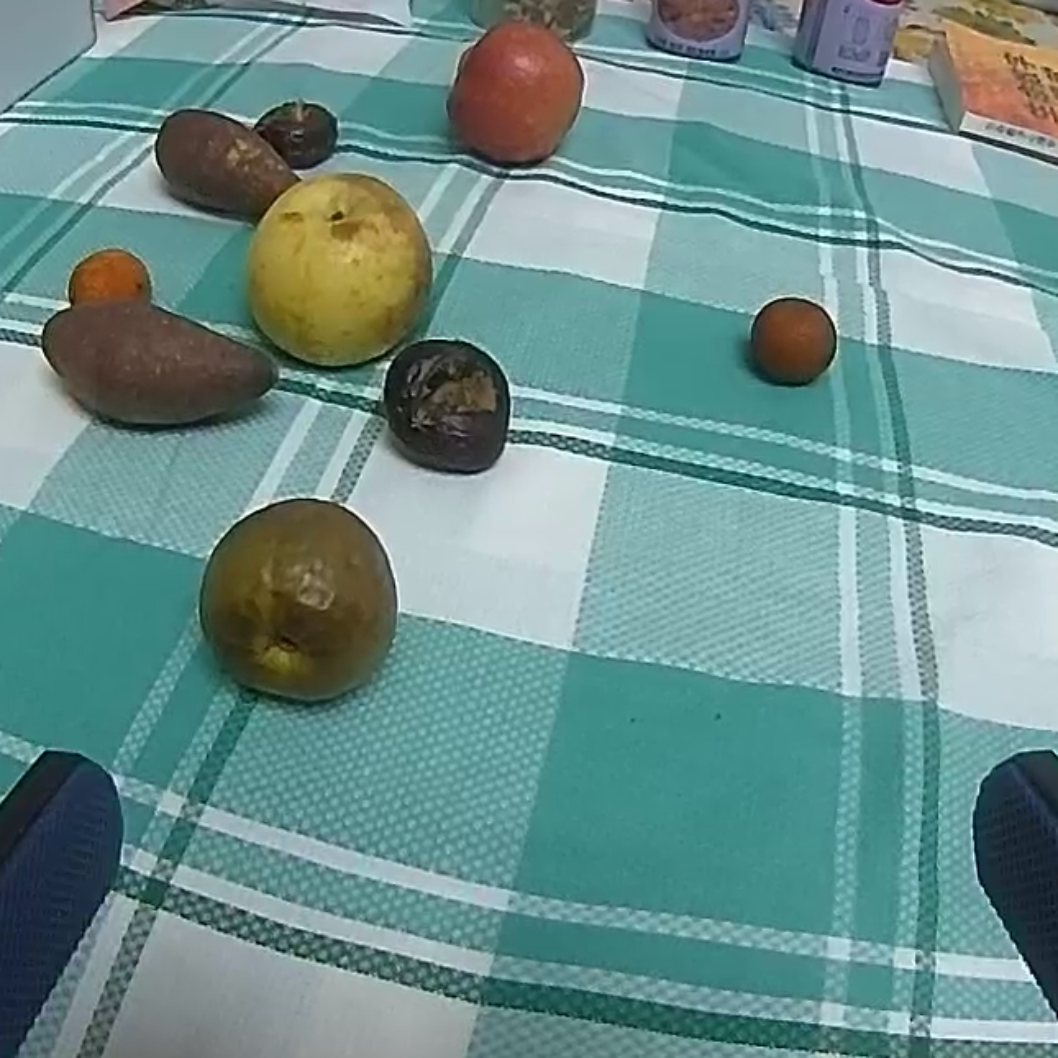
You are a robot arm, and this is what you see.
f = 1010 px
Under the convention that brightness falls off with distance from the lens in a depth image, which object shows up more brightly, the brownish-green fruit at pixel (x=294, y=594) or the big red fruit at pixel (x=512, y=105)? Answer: the brownish-green fruit
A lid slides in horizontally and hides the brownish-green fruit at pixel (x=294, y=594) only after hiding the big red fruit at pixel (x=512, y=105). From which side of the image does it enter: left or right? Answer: right
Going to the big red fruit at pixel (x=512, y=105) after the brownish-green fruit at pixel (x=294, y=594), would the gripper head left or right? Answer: right
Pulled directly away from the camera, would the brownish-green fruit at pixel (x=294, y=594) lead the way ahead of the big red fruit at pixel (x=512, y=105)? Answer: no
